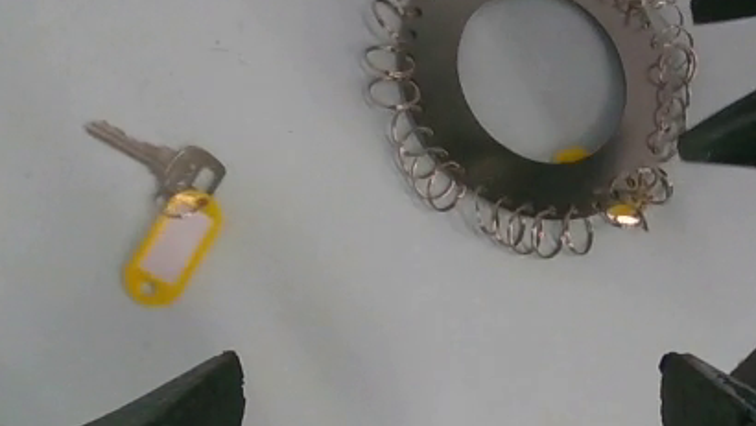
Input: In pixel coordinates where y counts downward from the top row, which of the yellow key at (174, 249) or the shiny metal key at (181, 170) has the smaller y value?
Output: the shiny metal key
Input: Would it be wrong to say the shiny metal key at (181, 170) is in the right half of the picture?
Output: yes
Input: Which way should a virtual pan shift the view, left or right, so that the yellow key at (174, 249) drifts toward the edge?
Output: right
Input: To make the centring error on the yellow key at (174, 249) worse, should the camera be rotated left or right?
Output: right
